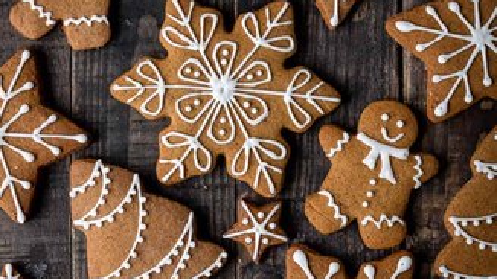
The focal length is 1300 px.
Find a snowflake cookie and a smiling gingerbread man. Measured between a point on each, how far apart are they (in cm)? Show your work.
Snowflake cookie: at (226, 92), depth ≈ 60.7 cm
Smiling gingerbread man: at (371, 176), depth ≈ 60.7 cm
Gap across the image ≈ 7.8 cm
Depth gap = 60.7 - 60.7 = 0.0 cm
Distance = sqrt(gap across the image^2 + depth gap^2) = sqrt(7.8^2 + 0.0^2) = 7.8 cm
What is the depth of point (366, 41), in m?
0.62
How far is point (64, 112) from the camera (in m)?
0.62
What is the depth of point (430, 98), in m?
0.61
